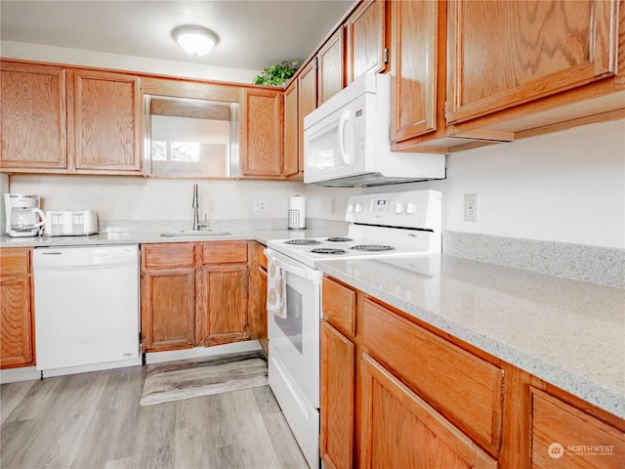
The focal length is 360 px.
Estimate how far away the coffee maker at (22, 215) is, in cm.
248.6
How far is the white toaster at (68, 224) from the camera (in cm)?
254.3
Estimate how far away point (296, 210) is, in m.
3.162
